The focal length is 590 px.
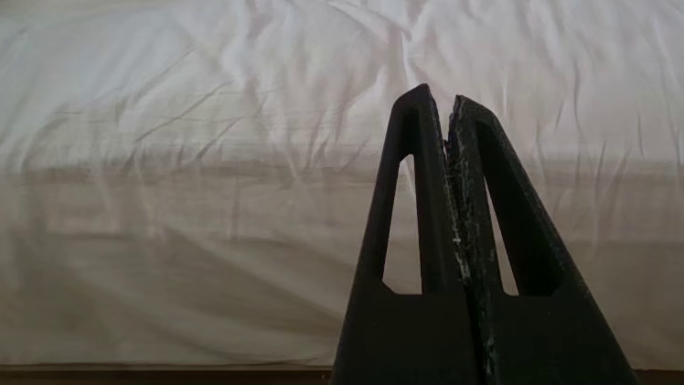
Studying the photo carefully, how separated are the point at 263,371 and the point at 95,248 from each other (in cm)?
19.1

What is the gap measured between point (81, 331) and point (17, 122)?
7.35 inches

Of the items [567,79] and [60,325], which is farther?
[60,325]

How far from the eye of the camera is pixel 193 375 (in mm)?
566

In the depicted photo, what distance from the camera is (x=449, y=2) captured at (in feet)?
1.480

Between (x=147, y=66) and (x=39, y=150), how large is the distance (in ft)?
0.300

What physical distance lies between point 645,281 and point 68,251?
0.418 metres

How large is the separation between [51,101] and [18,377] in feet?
0.955

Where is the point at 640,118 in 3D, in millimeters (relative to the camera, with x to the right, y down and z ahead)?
(195, -48, 363)

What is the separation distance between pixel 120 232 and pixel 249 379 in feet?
0.644

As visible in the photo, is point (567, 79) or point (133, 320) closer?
point (567, 79)

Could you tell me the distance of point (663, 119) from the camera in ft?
1.182

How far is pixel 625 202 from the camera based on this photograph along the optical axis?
1.219 feet

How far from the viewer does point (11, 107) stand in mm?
439

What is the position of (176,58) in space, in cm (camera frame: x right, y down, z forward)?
(-11.9, -9.8, 43.8)

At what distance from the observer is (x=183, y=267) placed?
454 millimetres

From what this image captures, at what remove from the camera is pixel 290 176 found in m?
0.401

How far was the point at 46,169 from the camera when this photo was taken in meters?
0.426

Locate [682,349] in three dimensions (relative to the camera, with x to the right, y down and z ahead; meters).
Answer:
(0.268, 0.124, 0.447)

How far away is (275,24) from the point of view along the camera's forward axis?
17.81 inches
